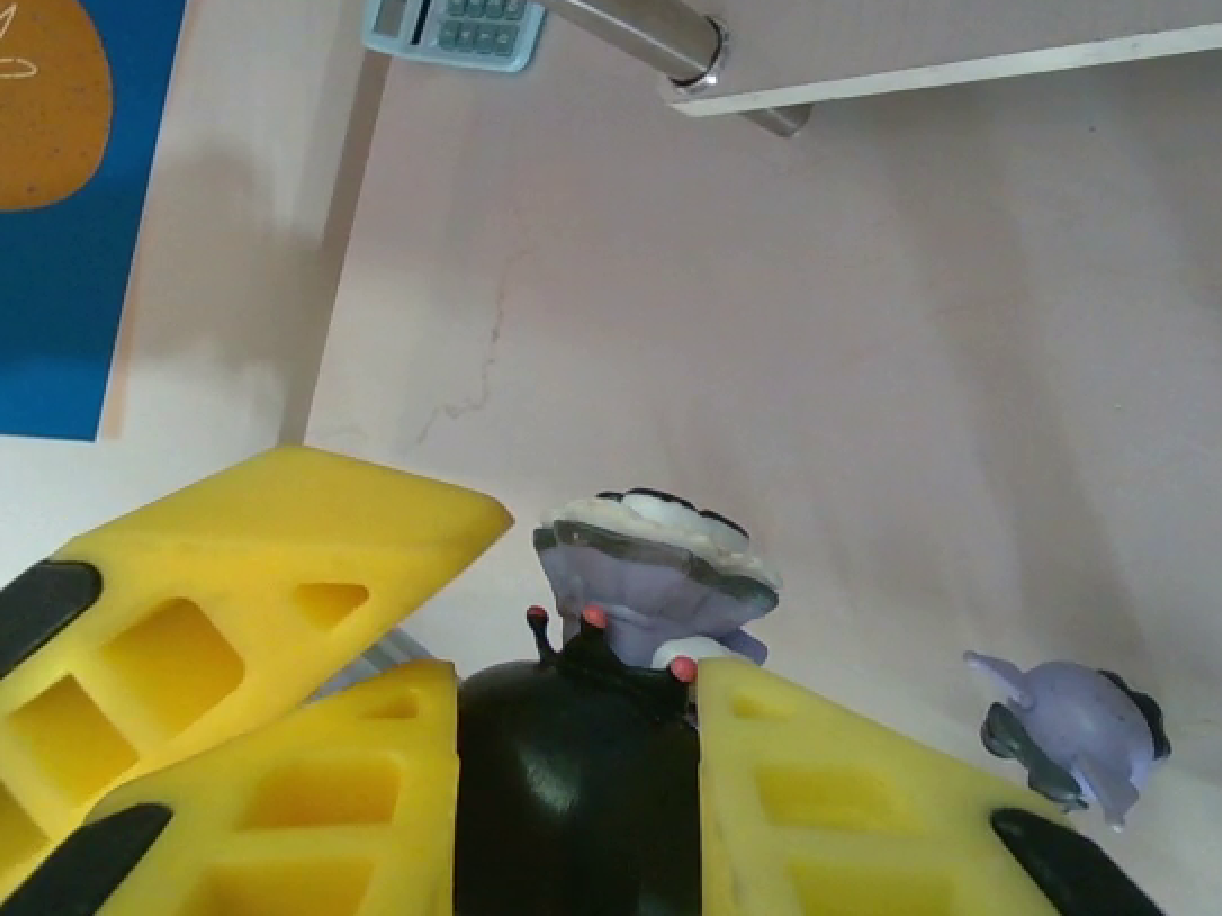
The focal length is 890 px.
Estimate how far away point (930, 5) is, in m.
0.277
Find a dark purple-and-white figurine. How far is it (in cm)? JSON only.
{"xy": [651, 563], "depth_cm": 9.0}
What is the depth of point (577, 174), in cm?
48.5
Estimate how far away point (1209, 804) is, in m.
0.253
